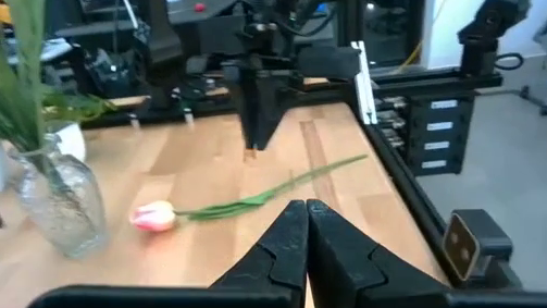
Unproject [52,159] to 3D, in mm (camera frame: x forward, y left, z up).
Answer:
(330, 213, -5)

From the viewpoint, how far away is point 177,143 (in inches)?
23.66

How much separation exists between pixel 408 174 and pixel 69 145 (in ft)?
1.622

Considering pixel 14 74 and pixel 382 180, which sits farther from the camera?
pixel 382 180

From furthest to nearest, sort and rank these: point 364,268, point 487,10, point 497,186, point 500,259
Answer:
1. point 497,186
2. point 487,10
3. point 500,259
4. point 364,268

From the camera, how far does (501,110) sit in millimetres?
2629

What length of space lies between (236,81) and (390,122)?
17.99 inches

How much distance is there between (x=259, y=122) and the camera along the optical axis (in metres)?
0.370

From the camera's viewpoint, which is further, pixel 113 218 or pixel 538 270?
pixel 538 270

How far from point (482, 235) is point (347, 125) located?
0.345m

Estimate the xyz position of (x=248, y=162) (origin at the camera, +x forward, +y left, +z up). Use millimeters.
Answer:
(517, 37, -13)

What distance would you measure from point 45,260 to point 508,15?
77.6 cm

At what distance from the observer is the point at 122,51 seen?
0.989m

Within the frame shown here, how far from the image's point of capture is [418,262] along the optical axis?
326 millimetres

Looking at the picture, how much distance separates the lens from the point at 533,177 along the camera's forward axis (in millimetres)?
1868

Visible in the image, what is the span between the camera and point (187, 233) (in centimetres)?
39.0

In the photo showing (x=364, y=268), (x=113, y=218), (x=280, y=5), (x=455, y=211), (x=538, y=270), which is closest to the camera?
(x=364, y=268)

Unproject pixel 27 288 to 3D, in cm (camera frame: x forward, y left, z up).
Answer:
(33.7, 24.4, -13.4)

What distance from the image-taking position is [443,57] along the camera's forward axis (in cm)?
317.7

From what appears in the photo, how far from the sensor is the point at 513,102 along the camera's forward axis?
272.5 cm

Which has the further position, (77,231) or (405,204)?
(405,204)

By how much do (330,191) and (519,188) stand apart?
179.5cm

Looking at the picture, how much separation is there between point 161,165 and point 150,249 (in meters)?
0.188
